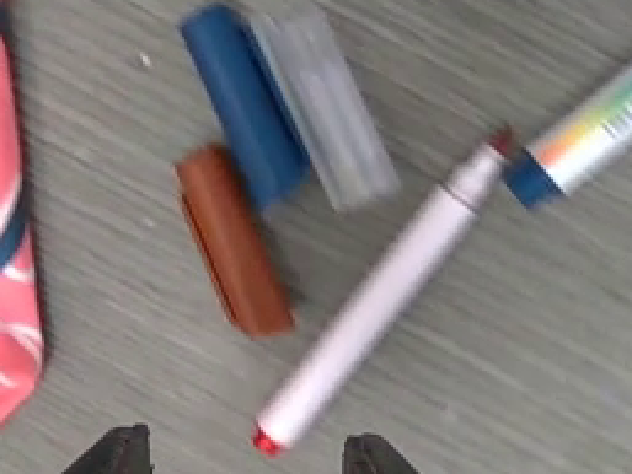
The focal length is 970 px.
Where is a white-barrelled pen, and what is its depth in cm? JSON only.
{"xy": [453, 205], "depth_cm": 19.7}
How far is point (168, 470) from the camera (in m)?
0.234
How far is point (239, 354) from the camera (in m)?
0.222
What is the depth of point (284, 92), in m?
0.199
